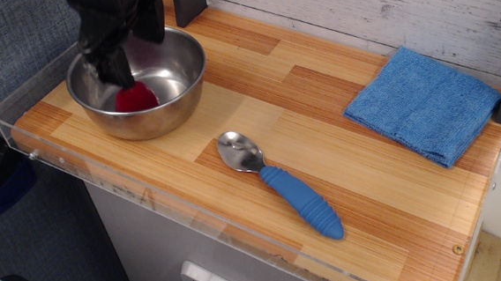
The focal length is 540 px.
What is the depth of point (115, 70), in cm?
40.2
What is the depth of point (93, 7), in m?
0.392
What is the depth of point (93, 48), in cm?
37.6
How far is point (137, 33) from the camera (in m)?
0.468
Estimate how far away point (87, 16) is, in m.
0.391
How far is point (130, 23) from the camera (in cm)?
42.0
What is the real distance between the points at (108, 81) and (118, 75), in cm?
3.1
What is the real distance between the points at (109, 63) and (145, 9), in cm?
6.6
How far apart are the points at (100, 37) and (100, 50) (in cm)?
1.2
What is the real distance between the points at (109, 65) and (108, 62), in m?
0.004
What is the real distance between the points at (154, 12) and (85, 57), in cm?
7.0
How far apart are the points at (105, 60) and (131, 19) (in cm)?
4.4
